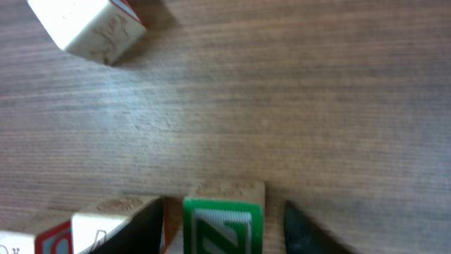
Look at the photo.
Q1. Gripper-frame vertical error to the green-marked cube at column 224, row 204 in inches? Leave out the unit. Positive means down.
A1. -0.5

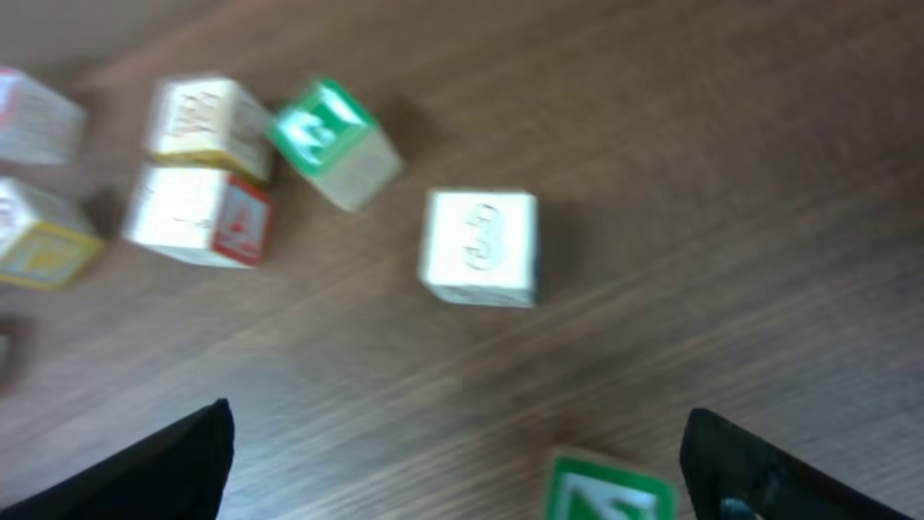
Q2. Gripper-frame vertical error to the plain engraved cube at column 480, row 243 in inches? Leave out the unit. Positive means down.
A2. -0.6

